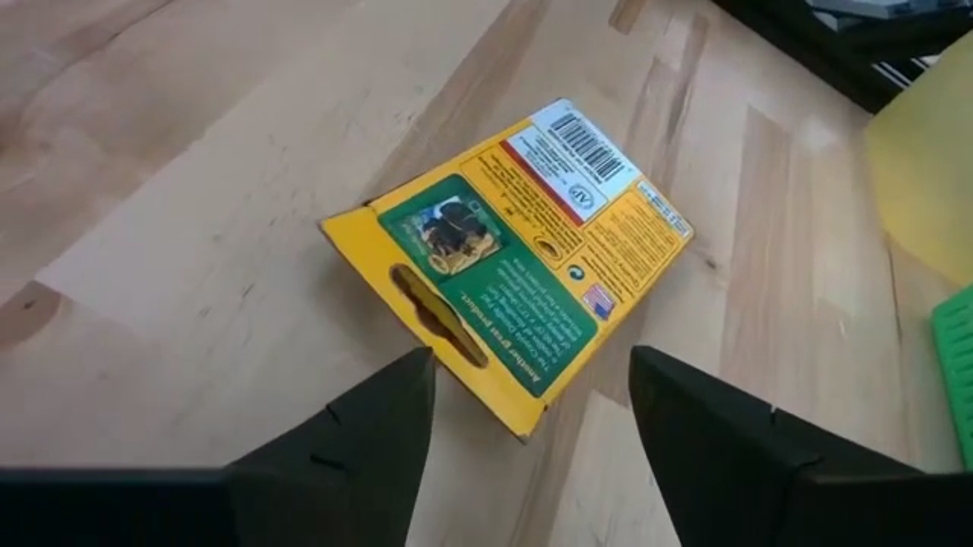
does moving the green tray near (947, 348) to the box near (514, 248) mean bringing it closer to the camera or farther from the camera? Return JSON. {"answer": "closer"}
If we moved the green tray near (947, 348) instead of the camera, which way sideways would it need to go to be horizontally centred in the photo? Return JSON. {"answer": "left"}
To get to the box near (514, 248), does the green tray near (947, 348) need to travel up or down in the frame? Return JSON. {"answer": "up"}
